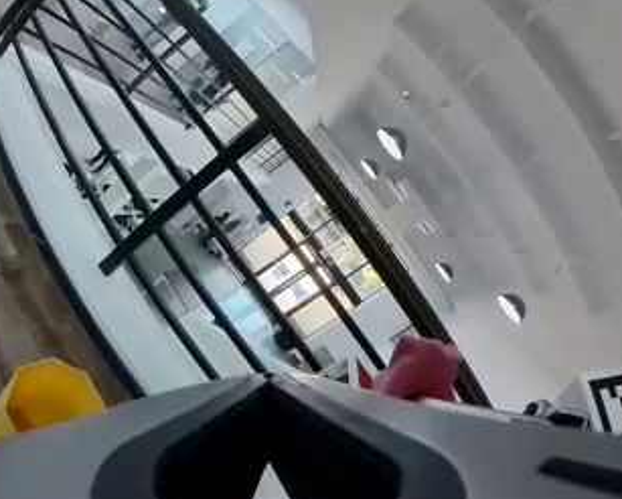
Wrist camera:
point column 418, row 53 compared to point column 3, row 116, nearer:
Point column 3, row 116.
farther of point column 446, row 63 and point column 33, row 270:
Point column 446, row 63.
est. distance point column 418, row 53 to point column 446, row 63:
0.49 metres.
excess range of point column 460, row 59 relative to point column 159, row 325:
2.39 metres.
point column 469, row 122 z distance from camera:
4.20 metres.
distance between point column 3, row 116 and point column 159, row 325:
1.20 metres.
